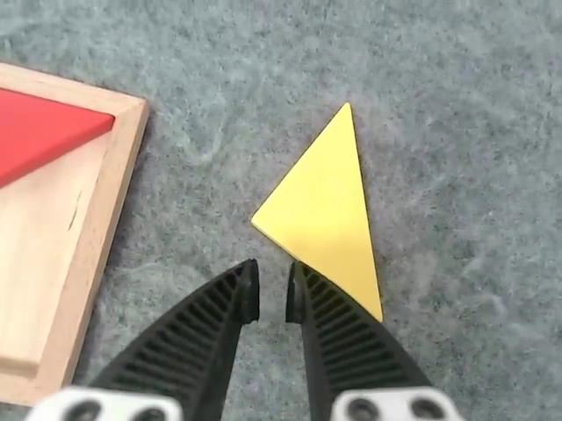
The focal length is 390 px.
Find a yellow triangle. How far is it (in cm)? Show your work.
Position in the image: (313, 215)
Opposite edges: (257, 228), (366, 211)
Size in pixels = sqrt((366 - 257)^2 + (228 - 211)^2) = 110 px
True size ≈ 4.8 cm
Distance from the camera = focal length * true size / size in pixels = 390 * 4.8 / 110 = 17.0 cm
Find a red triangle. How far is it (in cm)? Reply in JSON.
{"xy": [41, 129], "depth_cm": 15.8}
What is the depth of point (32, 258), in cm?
15.4
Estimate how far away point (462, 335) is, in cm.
17.4
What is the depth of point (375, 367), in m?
0.087
